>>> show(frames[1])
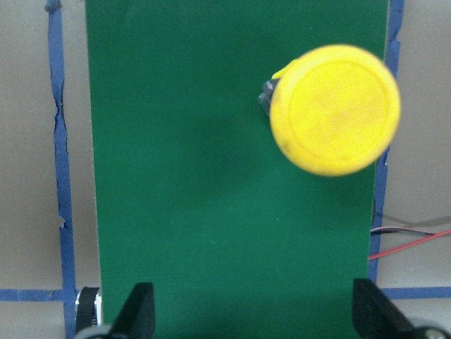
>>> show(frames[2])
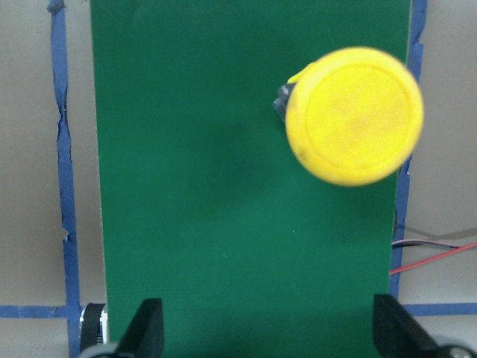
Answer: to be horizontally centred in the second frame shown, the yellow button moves left.
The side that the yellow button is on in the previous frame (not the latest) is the right.
